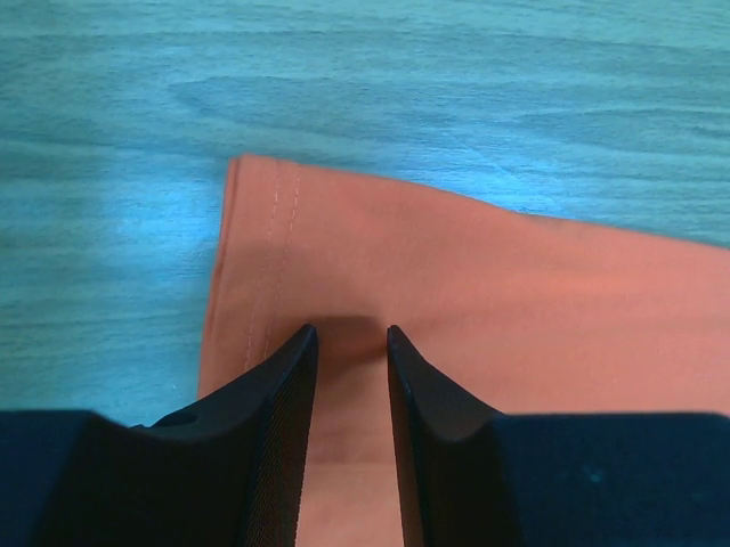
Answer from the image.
Query: how far away is the spot at pixel (389,473) from the camera in this shot
A) 17.0 cm
B) 4.8 cm
C) 9.0 cm
D) 32.0 cm
Result: A
Query: how far away is the spot at pixel (371,114) from the camera in this shot
A) 14.4 cm
B) 24.9 cm
C) 42.9 cm
D) 73.9 cm
Result: A
Query: how far away is the spot at pixel (220,198) from the camera in this shot
A) 14.0 cm
B) 9.8 cm
C) 28.3 cm
D) 19.9 cm
Result: A
Query: how far away is the spot at pixel (55,327) from the camera in this shot
A) 13.7 cm
B) 24.9 cm
Result: A
Query: how far away is the spot at pixel (213,381) from the camera in this shot
A) 14.8 cm
B) 8.9 cm
Result: A
Query: how far away is the spot at pixel (228,329) from the camera in this shot
A) 14.6 cm
B) 6.8 cm
C) 3.2 cm
D) 1.5 cm
Result: A
Query: Depth estimate for the spot at pixel (711,48), please.
A) 10.8 cm
B) 16.5 cm
Result: B
